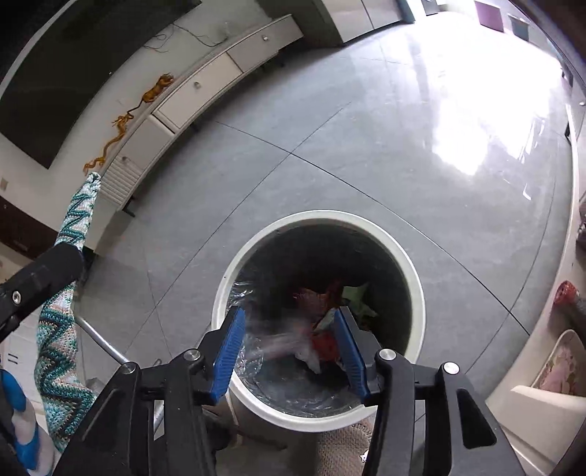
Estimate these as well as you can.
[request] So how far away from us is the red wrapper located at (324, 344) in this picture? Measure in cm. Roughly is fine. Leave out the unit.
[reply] 33
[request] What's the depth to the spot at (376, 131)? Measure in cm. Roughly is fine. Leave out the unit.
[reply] 61
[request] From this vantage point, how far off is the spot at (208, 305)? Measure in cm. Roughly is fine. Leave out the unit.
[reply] 64
